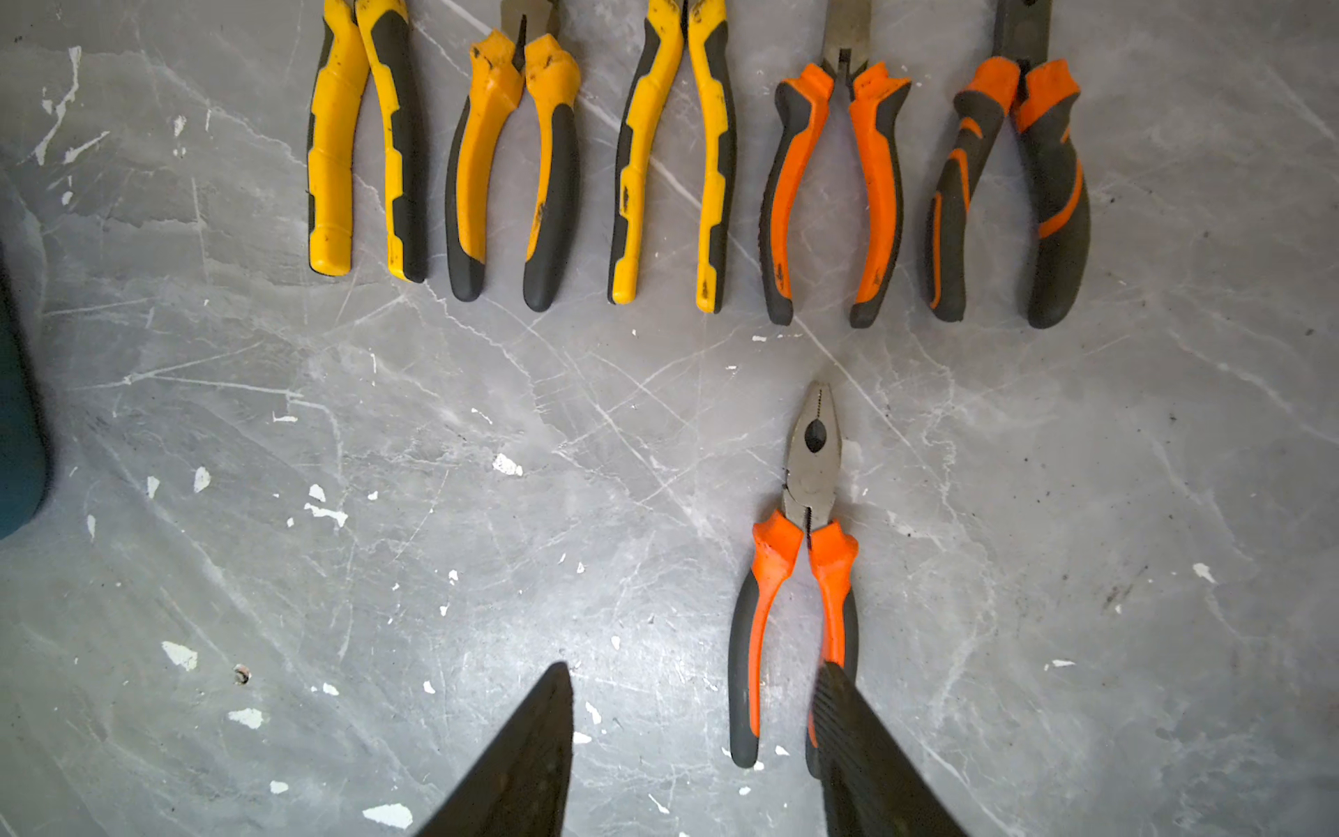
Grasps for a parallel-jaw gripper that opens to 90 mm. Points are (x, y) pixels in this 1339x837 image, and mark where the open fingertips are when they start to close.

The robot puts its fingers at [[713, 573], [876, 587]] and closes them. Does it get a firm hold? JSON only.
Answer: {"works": true}

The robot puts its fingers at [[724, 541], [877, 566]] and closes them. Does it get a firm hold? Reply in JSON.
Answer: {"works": true}

